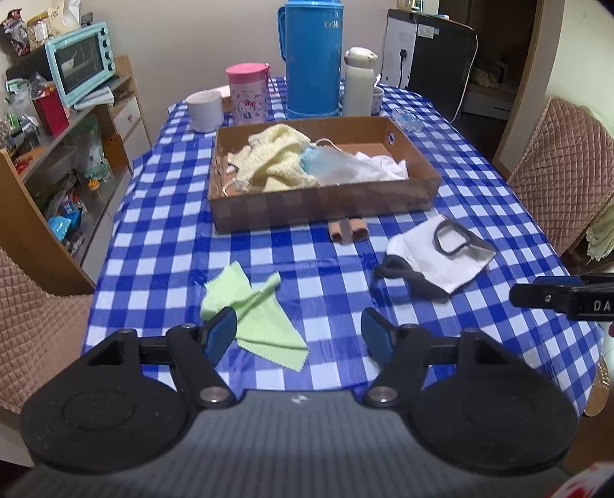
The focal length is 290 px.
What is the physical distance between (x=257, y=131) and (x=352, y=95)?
23.9cm

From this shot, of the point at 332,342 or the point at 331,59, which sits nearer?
the point at 332,342

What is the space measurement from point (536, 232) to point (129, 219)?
73.5 cm

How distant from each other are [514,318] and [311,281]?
11.39 inches

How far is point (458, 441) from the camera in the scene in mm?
39

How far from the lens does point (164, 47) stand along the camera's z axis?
38.45 inches

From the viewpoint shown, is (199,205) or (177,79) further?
(177,79)

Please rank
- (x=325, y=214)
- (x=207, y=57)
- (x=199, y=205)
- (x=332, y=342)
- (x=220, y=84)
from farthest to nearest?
(x=220, y=84) > (x=207, y=57) > (x=199, y=205) > (x=325, y=214) > (x=332, y=342)

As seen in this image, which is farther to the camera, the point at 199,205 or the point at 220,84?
the point at 220,84

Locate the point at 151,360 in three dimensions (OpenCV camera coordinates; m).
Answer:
(-0.051, 0.040, 0.082)

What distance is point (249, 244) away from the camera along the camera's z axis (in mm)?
384

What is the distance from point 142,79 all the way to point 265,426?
1.516 meters

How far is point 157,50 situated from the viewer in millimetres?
978

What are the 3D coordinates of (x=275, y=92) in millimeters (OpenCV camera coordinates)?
(-70, -446, 768)

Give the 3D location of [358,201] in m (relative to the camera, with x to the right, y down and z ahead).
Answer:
(0.083, -0.058, 0.393)

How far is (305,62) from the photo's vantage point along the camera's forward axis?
1.697 ft

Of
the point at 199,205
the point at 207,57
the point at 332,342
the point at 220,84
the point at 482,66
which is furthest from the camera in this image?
the point at 482,66

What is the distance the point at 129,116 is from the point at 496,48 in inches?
154.77

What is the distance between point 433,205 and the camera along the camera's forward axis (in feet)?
1.454

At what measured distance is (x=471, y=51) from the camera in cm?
83.3

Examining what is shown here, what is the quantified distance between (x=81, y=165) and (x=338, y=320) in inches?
48.05

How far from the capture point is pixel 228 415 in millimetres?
52

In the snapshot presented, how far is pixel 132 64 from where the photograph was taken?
0.993 metres
